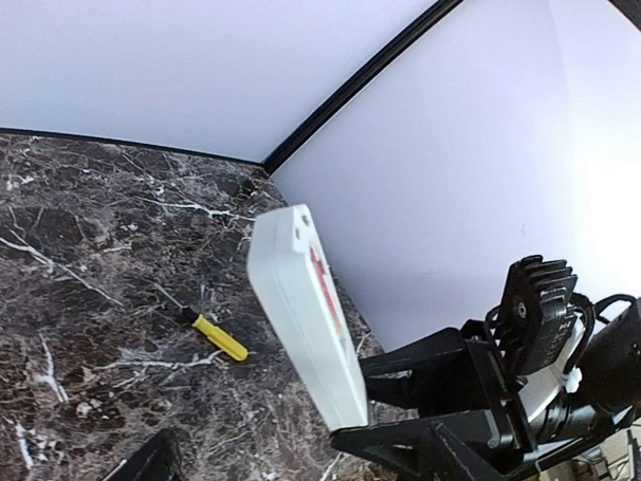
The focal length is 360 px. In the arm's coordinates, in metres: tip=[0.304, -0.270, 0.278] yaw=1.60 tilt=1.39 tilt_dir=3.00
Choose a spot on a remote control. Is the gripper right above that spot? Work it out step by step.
Remote control: pixel (308, 311)
Spot straight below the gripper: below the image
Gap right in the image ≈ -0.010 m
Gap up in the image ≈ 0.038 m
Image right, in the arm's axes = (cos(yaw), sin(yaw)) = (cos(1.60), sin(1.60)) = (-0.029, 1.000)
Image up, in the arm's axes = (-sin(yaw), cos(yaw)) = (-1.000, -0.029)
Move = gap right × image right + gap up × image up = -0.010 × (-0.029, 1.000) + 0.038 × (-1.000, -0.029) = (-0.038, -0.011) m
Target = tip + move = (0.304, -0.270) + (-0.038, -0.011) = (0.266, -0.281) m
Length of the move = √((-0.038)² + (-0.011)²) = 0.040 m
Lined up (within 0.02 m)? 0.040 ≥ 0.02, so no
